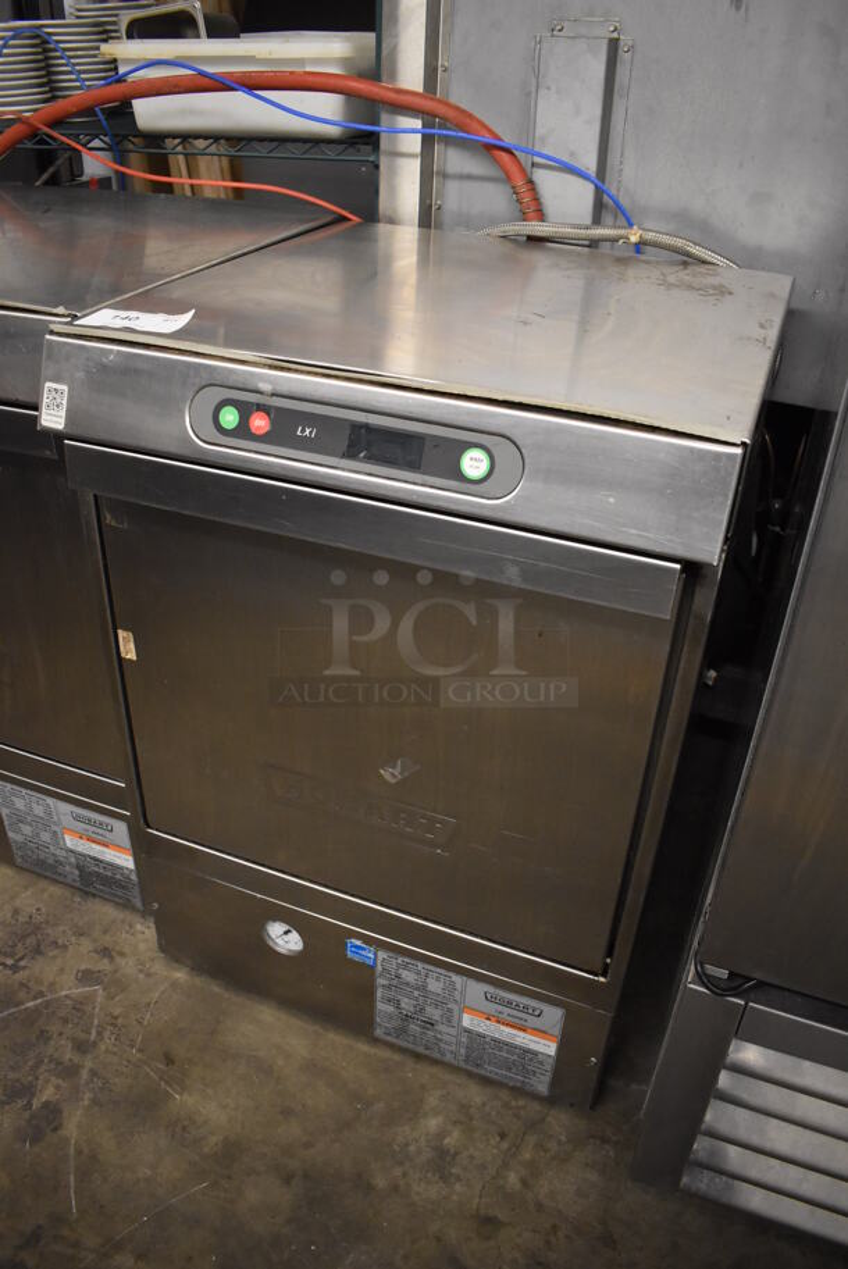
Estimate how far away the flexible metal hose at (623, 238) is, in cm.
128.8
